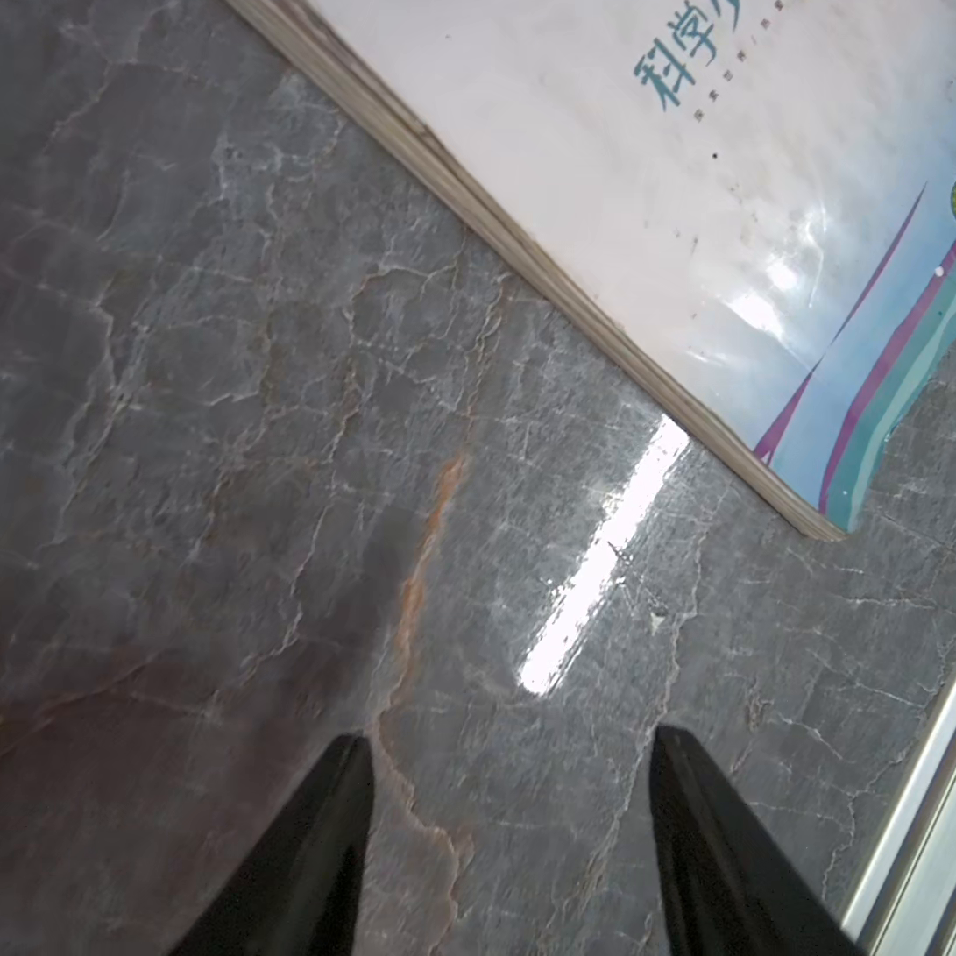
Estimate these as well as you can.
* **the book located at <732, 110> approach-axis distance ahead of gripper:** 14.5 centimeters.
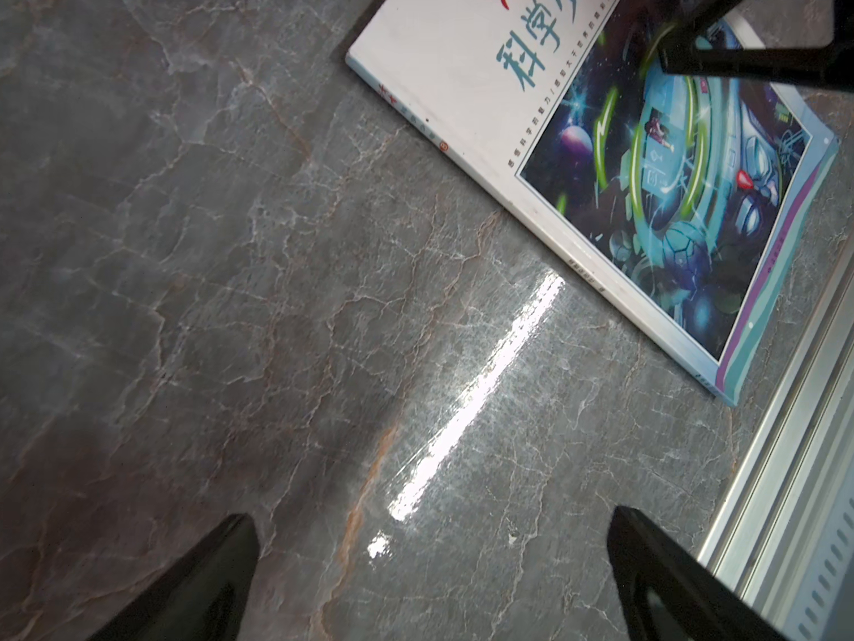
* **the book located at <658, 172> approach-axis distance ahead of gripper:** 15.6 centimeters.
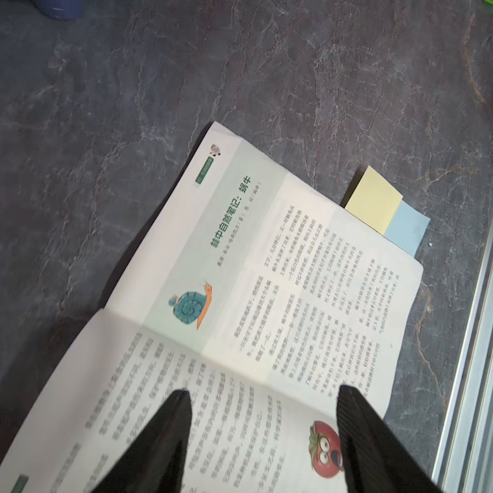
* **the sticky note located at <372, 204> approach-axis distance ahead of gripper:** 21.5 centimeters.
